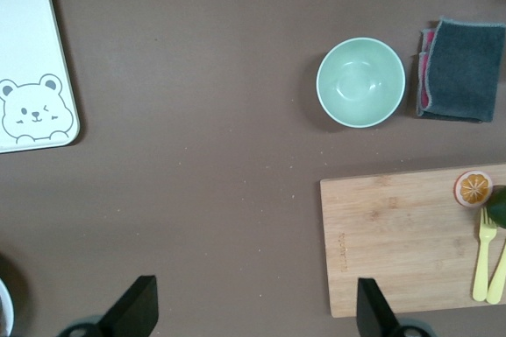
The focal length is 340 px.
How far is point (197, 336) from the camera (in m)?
0.596
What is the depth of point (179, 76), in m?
0.514
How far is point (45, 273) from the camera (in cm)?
58.5
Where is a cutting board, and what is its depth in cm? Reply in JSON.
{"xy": [398, 230], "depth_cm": 53.4}
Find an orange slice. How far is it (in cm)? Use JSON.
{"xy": [474, 185], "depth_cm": 51.1}
